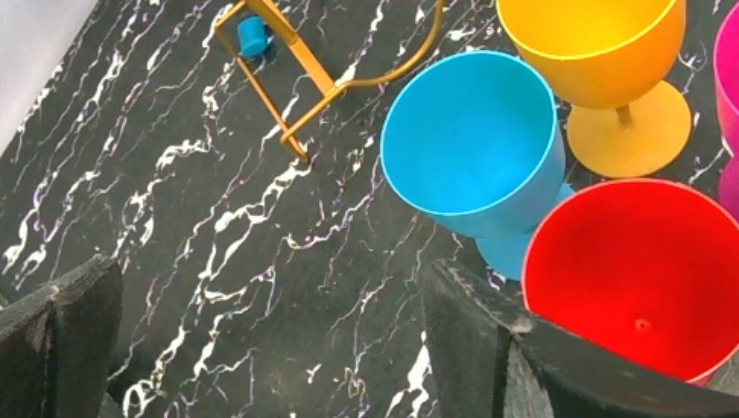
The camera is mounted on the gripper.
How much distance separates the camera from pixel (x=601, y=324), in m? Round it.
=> 0.35 metres
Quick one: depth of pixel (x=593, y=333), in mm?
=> 342 millimetres
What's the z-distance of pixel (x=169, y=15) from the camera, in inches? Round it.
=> 27 inches
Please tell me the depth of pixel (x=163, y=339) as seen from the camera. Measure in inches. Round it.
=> 22 inches
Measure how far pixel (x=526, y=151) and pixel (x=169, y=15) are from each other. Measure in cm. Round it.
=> 47 centimetres
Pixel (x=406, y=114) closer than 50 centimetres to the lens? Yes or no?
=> yes
